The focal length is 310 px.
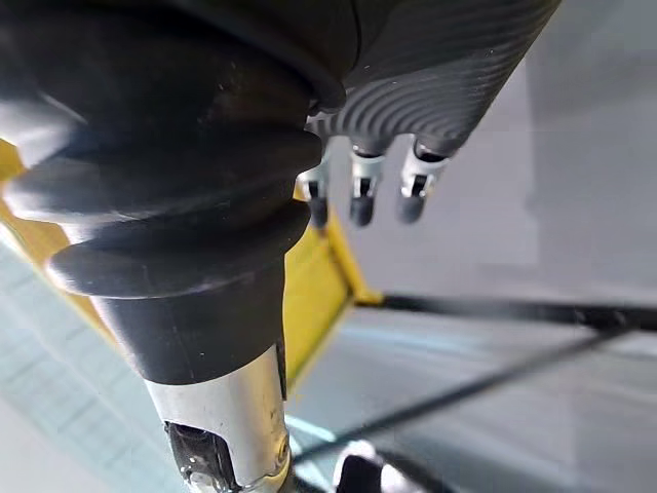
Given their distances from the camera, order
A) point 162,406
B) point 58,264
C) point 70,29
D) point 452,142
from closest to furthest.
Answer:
point 70,29, point 58,264, point 162,406, point 452,142

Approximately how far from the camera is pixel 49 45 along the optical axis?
3.6 centimetres

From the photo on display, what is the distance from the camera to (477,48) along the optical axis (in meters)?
0.068

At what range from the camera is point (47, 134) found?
0.045 metres

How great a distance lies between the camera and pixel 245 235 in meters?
0.064

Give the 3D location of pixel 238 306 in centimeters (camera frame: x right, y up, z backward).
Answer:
(-1.9, -1.1, -7.2)

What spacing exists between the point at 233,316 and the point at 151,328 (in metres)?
0.018

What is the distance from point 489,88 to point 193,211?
0.272ft

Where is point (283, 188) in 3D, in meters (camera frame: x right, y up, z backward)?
(-0.008, 0.016, -0.071)

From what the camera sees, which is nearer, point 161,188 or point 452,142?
point 161,188

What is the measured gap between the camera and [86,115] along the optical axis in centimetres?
4.3

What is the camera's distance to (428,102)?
87mm

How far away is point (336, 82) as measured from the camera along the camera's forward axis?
0.199 feet

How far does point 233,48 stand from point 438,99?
6.2cm

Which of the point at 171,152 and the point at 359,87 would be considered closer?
the point at 171,152

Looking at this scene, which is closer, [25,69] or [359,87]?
[25,69]

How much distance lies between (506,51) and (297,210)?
0.194 ft

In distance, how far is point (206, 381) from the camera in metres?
0.079

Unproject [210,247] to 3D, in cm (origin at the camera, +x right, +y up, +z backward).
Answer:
(-2.1, 0.2, -6.0)

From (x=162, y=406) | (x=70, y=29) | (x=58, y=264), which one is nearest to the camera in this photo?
(x=70, y=29)

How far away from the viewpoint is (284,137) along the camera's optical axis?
61 mm

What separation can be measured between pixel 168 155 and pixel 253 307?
0.039m

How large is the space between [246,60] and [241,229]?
3.0 centimetres
